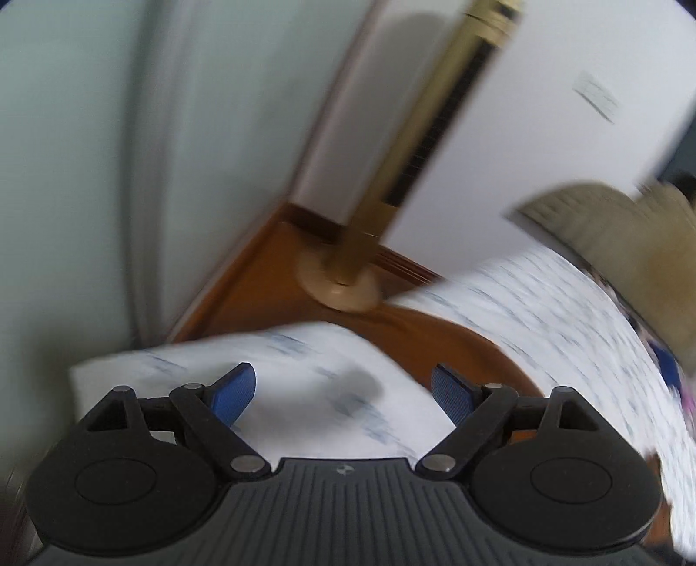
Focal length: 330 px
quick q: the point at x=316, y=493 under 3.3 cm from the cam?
no
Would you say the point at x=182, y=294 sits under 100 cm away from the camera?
yes
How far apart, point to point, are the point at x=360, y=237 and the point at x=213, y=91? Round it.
around 69 cm
